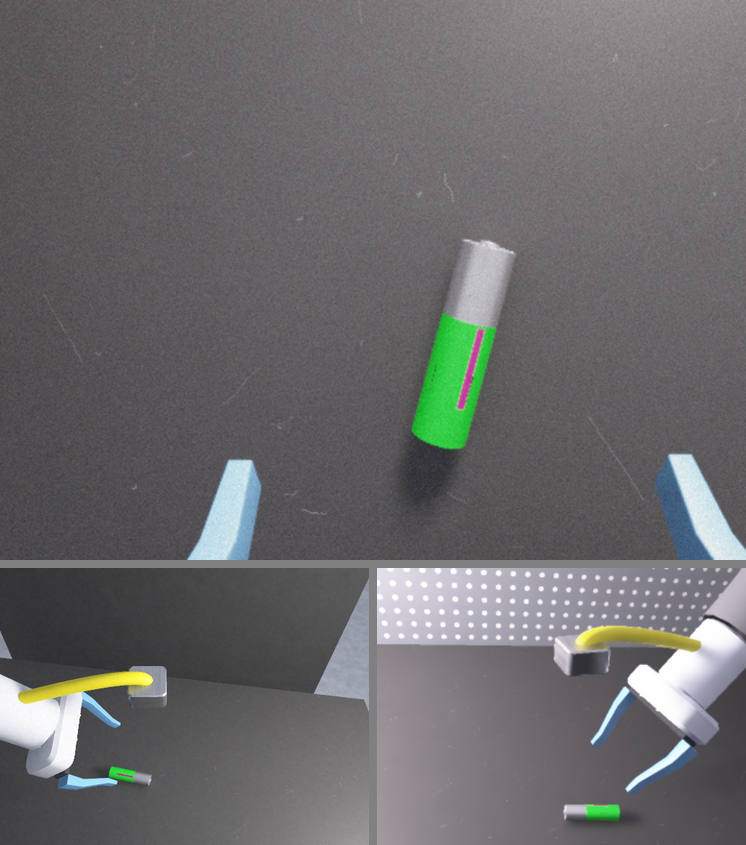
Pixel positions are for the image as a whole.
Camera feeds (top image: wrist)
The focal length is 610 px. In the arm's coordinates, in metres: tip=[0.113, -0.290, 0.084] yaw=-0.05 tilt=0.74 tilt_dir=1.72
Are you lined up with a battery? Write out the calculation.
Battery: at (463, 343)
Where the gripper would land if lowered straight down: (480, 387)
Gap right in the picture ~ -0.005 m
Gap up in the picture ~ 0.015 m
Picture right, in the arm's axes = (cos(yaw), sin(yaw)) = (cos(-0.05), sin(-0.05)) = (0.999, -0.050)
Picture up, in the arm's axes = (-sin(yaw), cos(yaw)) = (0.050, 0.999)
Move = gap right * picture right + gap up * picture up = -0.005 * (0.999, -0.050) + 0.015 * (0.050, 0.999) = (-0.004, 0.015) m
Goal = tip + move = (0.113, -0.290) + (-0.004, 0.015) = (0.109, -0.275) m
Length of the move = sqrt((-0.004)**2 + 0.015**2) = 0.016 m
Lined up (within 0.02 m)? 0.016 < 0.02, so yes
